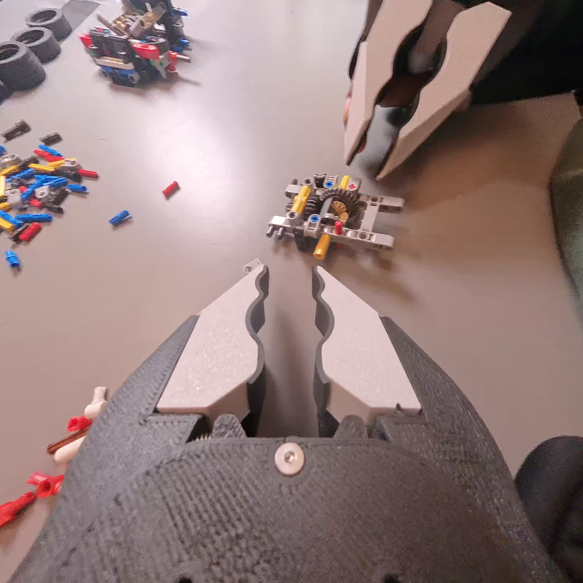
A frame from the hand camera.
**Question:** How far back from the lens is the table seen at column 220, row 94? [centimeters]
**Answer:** Seen from the camera, the table seen at column 220, row 94 lies at a depth of 25.2 cm.

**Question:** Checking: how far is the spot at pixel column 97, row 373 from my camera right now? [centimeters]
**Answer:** The camera depth at the spot at pixel column 97, row 373 is 14.9 cm.

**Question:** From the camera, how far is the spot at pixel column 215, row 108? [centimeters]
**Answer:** Looking through the camera, the spot at pixel column 215, row 108 is about 24.3 cm away.

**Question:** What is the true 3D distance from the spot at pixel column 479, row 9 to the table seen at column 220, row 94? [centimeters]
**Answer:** The distance from the spot at pixel column 479, row 9 to the table seen at column 220, row 94 is 21.6 cm.

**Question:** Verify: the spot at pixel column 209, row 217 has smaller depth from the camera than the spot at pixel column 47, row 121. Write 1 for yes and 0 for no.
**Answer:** 1

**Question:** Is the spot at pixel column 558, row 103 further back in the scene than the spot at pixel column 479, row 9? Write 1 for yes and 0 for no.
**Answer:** 1

